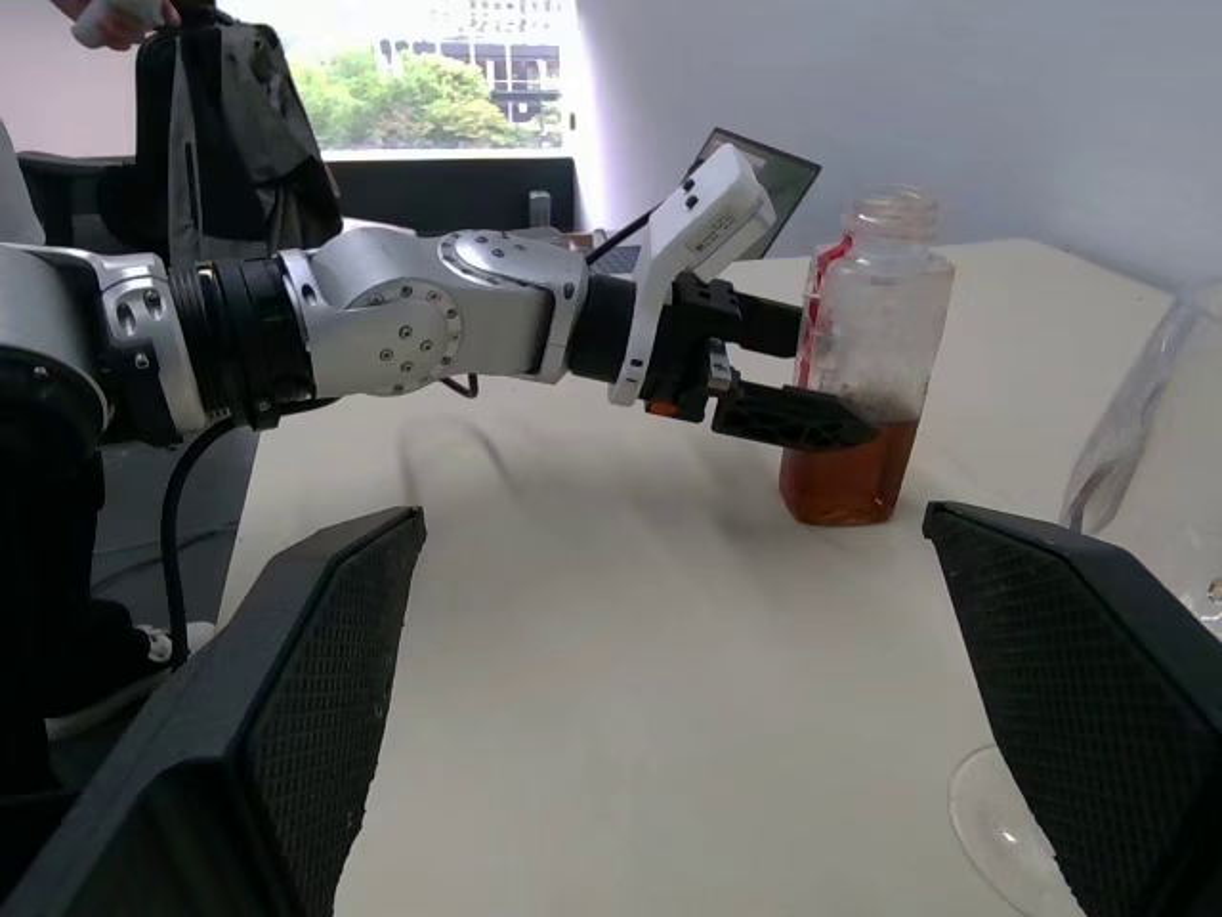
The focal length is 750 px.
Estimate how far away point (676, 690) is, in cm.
28.2
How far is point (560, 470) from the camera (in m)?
0.41
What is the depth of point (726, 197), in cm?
27.8
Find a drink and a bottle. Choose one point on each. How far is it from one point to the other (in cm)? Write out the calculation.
Drink: pixel (846, 486), depth ≈ 35.5 cm
Bottle: pixel (881, 287), depth ≈ 30.9 cm
Gap in the image plane ≈ 8.4 cm
Depth gap = 35.5 - 30.9 = 4.6 cm
Straight-line distance = √(gap in the image plane² + depth gap²) = √(8.4² + 4.6²) = 9.6 cm
